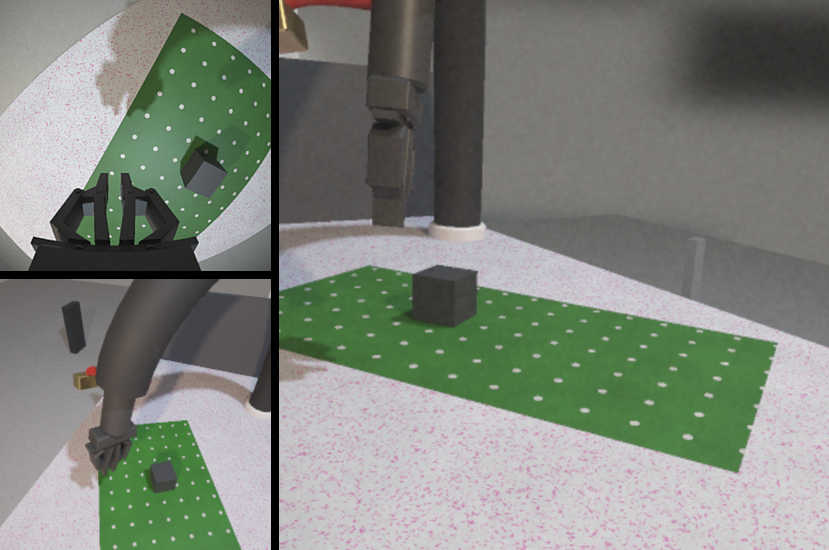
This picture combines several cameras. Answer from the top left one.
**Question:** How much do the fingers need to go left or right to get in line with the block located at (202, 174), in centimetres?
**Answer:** 11.6 centimetres to the right.

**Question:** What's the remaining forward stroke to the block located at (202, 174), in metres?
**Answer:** 0.042 metres forward.

